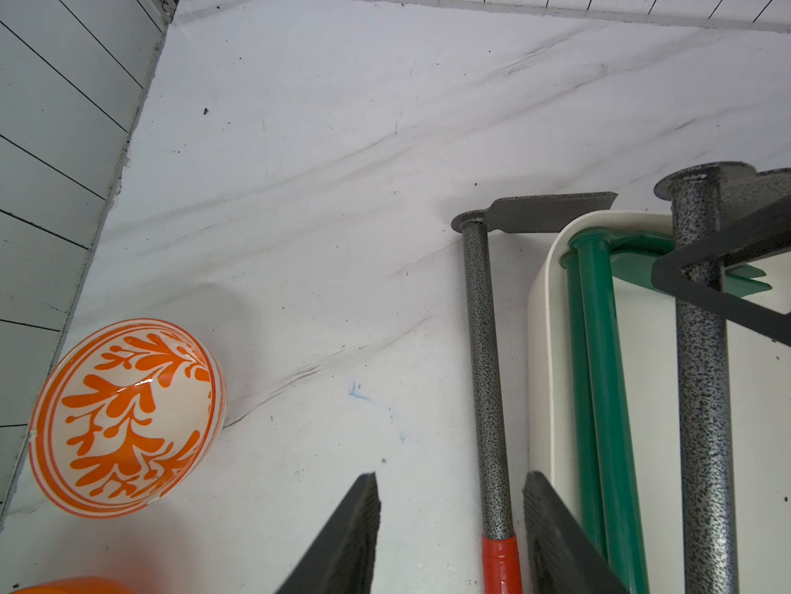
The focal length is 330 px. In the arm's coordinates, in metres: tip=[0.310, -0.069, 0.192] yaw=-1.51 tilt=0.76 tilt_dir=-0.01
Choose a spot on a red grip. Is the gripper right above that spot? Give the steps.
Red grip: at (503, 568)
Spot straight below the gripper: (421, 432)
Offset right in the image: about 0.055 m
Offset up in the image: about -0.081 m
Image right, in the arm's axes = (cos(yaw), sin(yaw)) = (cos(-1.51), sin(-1.51)) = (0.061, -0.998)
Image up, in the arm's axes = (-sin(yaw), cos(yaw)) = (0.998, 0.061)
Move = offset right * image right + offset up * image up = 0.055 * (0.061, -0.998) + (-0.081) * (0.998, 0.061) = (-0.077, -0.060) m
New position = tip + move = (0.310, -0.069) + (-0.077, -0.060) = (0.233, -0.129) m
Length of the move = sqrt((-0.077)^2 + (-0.060)^2) = 0.098 m
Lined up (within 0.02 m)? 0.098 >= 0.02, so no
